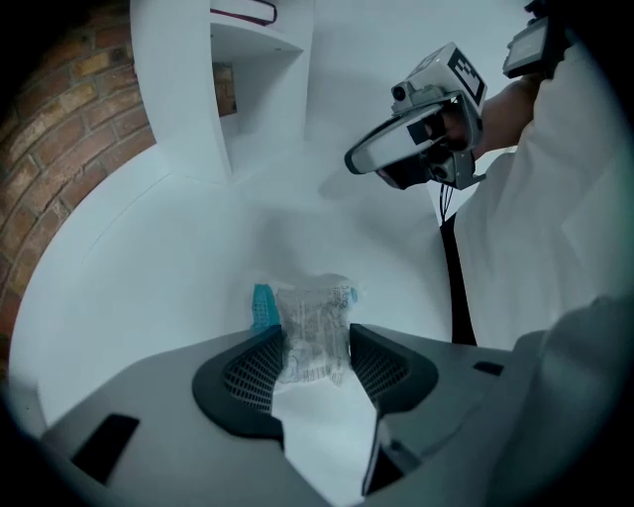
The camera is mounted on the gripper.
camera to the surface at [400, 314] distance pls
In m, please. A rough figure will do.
0.13 meters.
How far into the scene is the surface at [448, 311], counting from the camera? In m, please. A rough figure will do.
0.13 meters.
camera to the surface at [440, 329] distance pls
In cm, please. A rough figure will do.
12 centimeters.
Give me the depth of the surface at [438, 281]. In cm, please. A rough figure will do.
16 centimeters.
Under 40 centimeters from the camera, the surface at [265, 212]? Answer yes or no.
Yes.
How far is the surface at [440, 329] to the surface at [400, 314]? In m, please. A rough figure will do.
0.05 meters.
